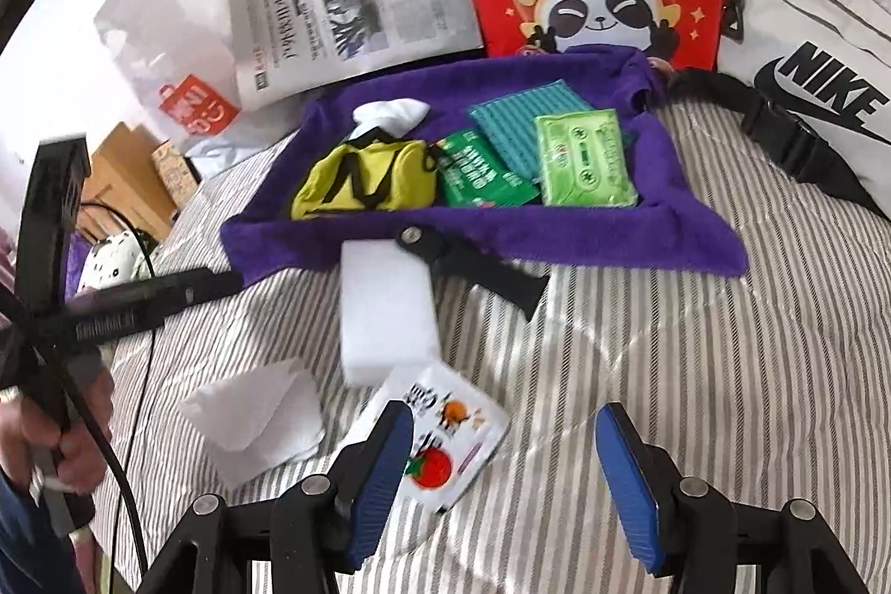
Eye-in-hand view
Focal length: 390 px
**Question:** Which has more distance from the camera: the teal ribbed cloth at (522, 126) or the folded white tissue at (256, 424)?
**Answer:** the teal ribbed cloth

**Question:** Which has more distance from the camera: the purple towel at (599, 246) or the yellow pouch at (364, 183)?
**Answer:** the yellow pouch

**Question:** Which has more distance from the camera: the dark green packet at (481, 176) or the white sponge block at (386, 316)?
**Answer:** the dark green packet

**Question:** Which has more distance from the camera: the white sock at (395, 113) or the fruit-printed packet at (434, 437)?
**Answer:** the white sock

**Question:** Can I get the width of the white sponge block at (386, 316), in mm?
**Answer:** approximately 51 millimeters

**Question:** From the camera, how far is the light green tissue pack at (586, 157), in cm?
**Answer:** approximately 21.8 centimeters

